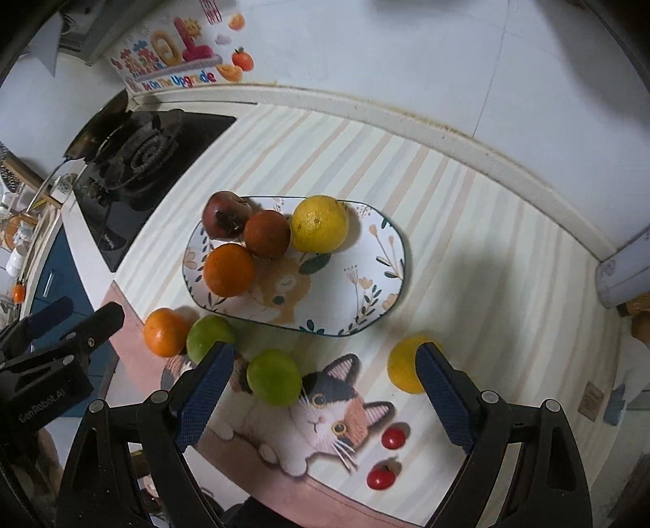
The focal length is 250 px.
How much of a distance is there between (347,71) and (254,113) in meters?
0.230

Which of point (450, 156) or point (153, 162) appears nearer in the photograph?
point (450, 156)

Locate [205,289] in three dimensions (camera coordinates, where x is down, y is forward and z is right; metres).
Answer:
(0.017, 0.296, -0.150)

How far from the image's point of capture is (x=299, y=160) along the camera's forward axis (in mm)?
362

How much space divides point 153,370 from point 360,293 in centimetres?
31.3

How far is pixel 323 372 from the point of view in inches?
10.25

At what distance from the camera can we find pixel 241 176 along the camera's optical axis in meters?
0.371

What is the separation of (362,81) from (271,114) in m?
0.203

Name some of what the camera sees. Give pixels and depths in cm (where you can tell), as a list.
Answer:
- white appliance (622, 272)
- gas hob (134, 150): 44.5 cm
- floral oval plate (366, 280): 27.7 cm
- big lemon (320, 224): 24.5 cm
- small lemon (408, 372): 20.3 cm
- dark red pomegranate (226, 215): 26.7 cm

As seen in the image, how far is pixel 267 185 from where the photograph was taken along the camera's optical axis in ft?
1.162

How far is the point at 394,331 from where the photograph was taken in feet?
0.865

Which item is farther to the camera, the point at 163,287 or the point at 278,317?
the point at 163,287

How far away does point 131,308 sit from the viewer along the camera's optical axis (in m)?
0.327

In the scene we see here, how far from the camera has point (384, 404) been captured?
0.239 metres

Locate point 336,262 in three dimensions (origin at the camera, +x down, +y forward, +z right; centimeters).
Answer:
(-1.6, 29.1, 1.6)

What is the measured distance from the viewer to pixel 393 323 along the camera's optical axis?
0.266 metres

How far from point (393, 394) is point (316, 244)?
0.592ft

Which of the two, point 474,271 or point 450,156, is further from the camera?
point 450,156
